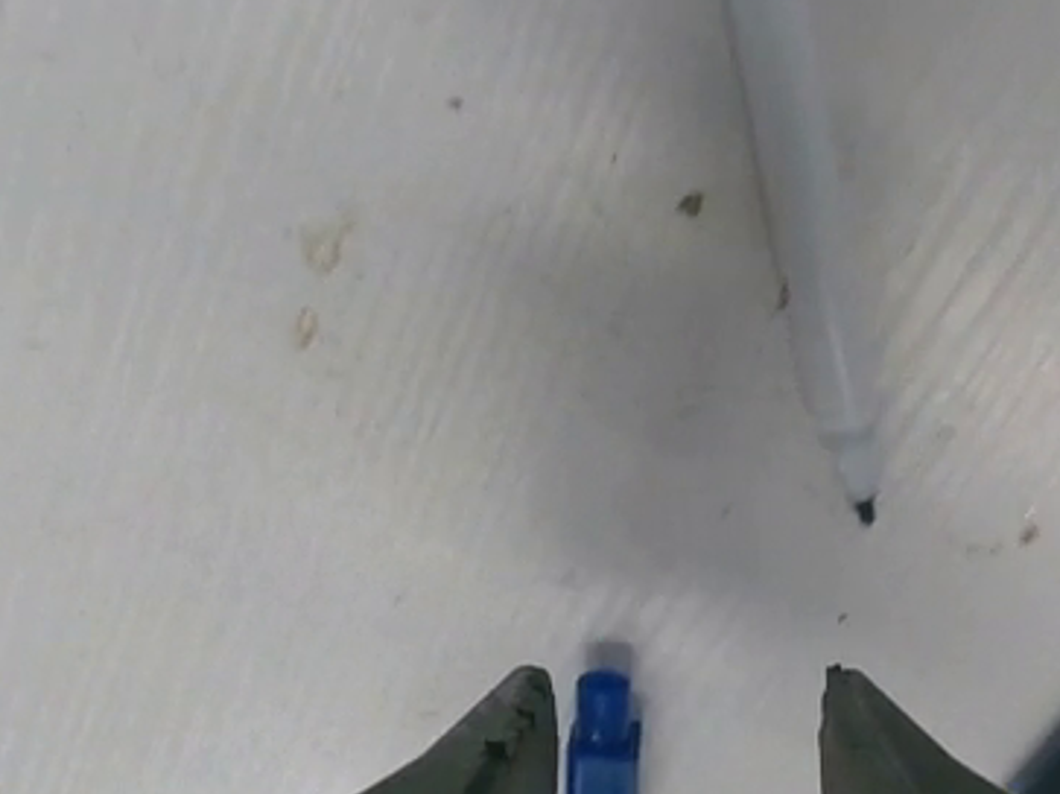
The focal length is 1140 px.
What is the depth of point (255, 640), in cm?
18.7
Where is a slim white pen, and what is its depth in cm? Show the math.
Pixel: (778, 65)
Edge pixels: (767, 210), (839, 196)
Apparent span = √((839 − 767)² + (210 − 196)²) = 73 px
True span ≈ 1.0 cm
Depth = focal length × true span ÷ apparent span = 1140 × 1.0 ÷ 73 = 15.6 cm
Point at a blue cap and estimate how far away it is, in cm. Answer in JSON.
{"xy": [603, 739], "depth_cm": 18.2}
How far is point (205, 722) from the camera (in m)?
0.193
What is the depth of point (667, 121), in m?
0.157
